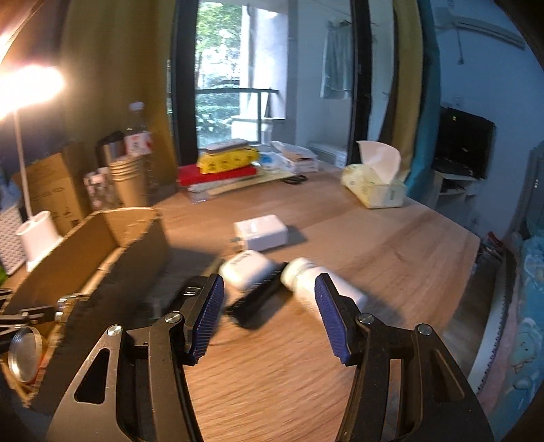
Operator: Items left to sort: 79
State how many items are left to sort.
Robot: There are 79 items left to sort.
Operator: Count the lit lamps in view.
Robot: One lit lamp
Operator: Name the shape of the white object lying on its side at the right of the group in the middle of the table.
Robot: Cylindrical
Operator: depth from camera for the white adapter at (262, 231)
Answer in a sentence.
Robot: The image puts the white adapter at (262, 231) at a depth of 10.4 inches.
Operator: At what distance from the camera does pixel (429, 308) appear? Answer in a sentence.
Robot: The distance from the camera to pixel (429, 308) is 6.6 inches.
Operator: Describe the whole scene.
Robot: A wooden table holds a few white and dark objects in the middle, with an open box at the left and a tissue box toward the back right. Behind it are a window, tall curtains and a dark screen by a blue wall. Dark gripper fingers reach in from the bottom edge.
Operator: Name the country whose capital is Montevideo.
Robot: Uruguay
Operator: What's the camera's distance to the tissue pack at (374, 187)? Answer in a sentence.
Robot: Relative to the camera, the tissue pack at (374, 187) sits at a depth of 13.4 inches.
